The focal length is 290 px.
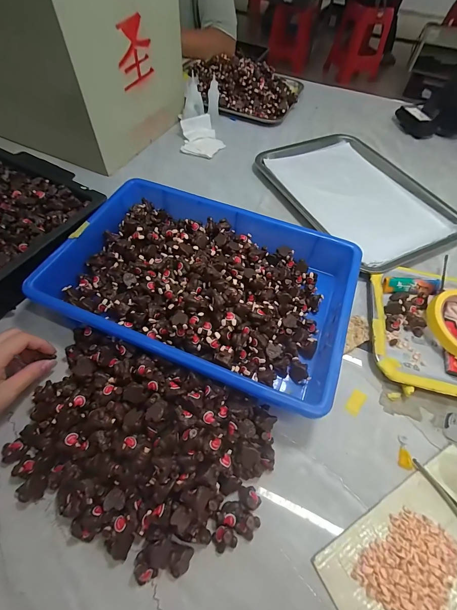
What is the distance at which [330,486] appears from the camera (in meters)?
0.295

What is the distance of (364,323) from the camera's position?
389mm

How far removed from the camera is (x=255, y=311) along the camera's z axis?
0.356 meters

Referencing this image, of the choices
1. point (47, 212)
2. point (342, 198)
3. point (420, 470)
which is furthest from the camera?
point (342, 198)

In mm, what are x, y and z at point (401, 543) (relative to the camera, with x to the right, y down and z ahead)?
(161, 221, 268)

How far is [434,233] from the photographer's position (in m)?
0.482

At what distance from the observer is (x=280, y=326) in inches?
14.68

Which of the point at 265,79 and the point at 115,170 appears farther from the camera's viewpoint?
the point at 265,79

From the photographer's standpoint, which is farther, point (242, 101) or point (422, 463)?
point (242, 101)

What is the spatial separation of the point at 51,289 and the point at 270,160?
47.2 cm

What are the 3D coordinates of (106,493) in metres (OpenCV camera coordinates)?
(-0.113, 0.174, 0.266)

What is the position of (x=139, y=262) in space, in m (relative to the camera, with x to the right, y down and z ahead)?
(-0.124, -0.060, 0.398)

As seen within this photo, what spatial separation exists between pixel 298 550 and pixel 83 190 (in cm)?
52.2

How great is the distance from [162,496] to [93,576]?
3.39 inches

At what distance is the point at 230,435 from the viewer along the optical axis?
0.909ft

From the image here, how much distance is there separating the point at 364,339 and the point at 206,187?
380mm

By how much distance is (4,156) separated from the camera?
47.8cm

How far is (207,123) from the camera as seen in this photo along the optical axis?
2.071ft

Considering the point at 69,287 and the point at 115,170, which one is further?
the point at 115,170

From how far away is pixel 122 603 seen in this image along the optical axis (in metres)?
0.242

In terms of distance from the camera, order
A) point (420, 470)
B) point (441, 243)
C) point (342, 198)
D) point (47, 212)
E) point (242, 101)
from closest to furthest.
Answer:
point (420, 470)
point (47, 212)
point (441, 243)
point (342, 198)
point (242, 101)

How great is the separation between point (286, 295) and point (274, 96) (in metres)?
0.598

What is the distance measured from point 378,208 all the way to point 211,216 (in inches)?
12.57
